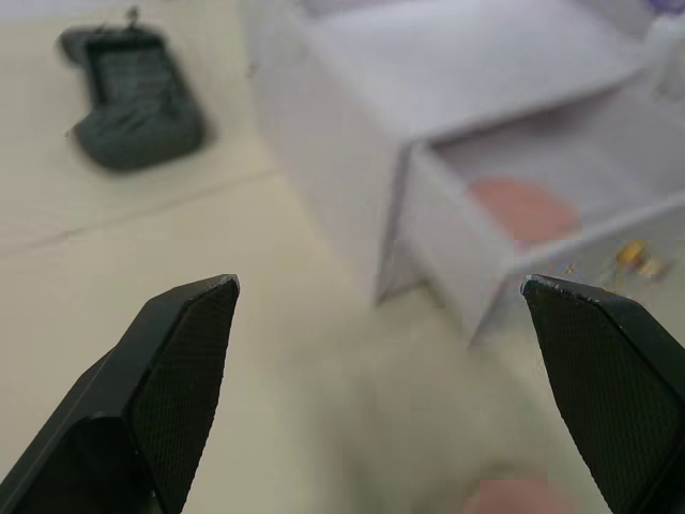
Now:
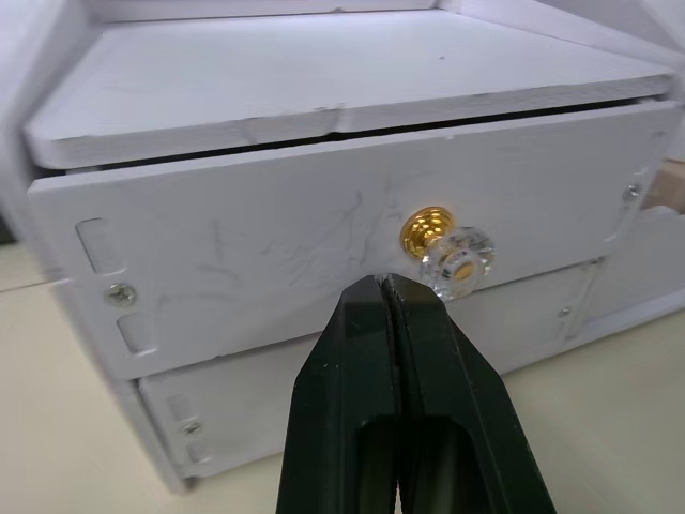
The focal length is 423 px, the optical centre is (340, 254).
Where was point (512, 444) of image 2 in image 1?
on the gripper
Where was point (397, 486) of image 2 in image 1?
on the gripper
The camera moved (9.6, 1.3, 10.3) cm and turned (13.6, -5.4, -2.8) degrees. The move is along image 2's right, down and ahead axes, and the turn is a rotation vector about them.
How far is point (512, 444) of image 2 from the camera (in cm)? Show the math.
Match in image 1: it moves with the camera, so can't triangulate
Depth by eye ~ 5.5 cm
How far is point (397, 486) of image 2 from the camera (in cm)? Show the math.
Match in image 1: it moves with the camera, so can't triangulate
Depth by eye ~ 6.4 cm
